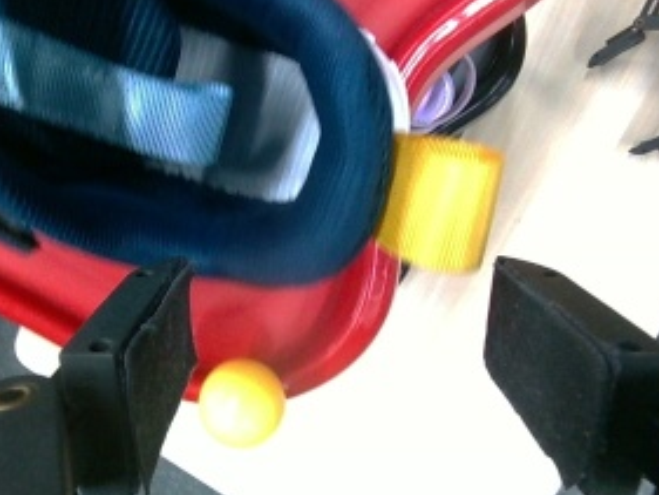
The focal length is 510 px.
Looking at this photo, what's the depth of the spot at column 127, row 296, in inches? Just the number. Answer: 3.2
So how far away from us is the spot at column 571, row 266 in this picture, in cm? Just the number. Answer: 47.9
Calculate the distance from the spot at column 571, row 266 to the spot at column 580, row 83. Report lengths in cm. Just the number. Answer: 16.2
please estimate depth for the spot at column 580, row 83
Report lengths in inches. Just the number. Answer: 18.4
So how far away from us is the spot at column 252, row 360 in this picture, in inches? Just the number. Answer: 7.3
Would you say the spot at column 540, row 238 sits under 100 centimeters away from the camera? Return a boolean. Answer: true
